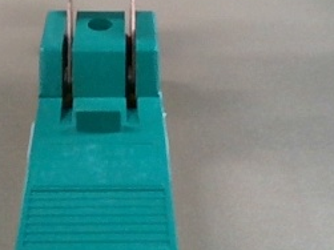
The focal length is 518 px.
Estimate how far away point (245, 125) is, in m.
0.218
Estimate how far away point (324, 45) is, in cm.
26.5
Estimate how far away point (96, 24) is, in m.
0.190
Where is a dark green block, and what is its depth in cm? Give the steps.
Pixel: (95, 202)
Edge pixels: (27, 169), (169, 169)
Size in the image = 169 - 27 = 142 px
Real size ≈ 4.3 cm
Distance from the camera = focal length × real size / size in the image = 518 × 4.3 / 142 = 15.7 cm
